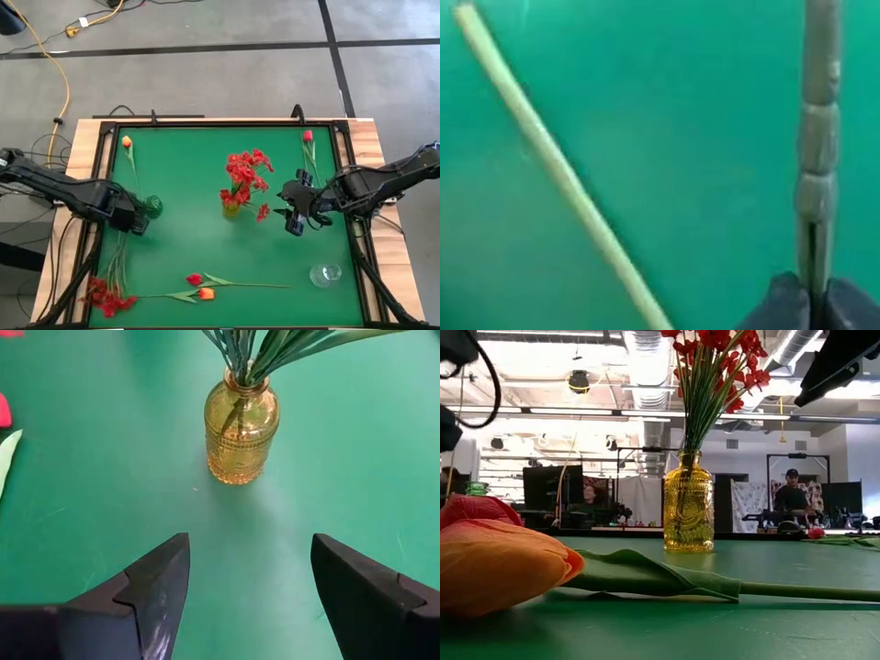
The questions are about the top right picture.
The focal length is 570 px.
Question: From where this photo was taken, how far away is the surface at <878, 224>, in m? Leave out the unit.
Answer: 0.155

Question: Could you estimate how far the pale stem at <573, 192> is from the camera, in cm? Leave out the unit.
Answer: 15.3

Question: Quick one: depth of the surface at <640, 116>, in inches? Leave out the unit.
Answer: 5.7

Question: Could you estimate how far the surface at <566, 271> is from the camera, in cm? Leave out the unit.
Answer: 16.3

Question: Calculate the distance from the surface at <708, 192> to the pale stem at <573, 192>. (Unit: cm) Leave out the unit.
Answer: 3.5

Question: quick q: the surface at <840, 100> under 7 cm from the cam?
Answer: no

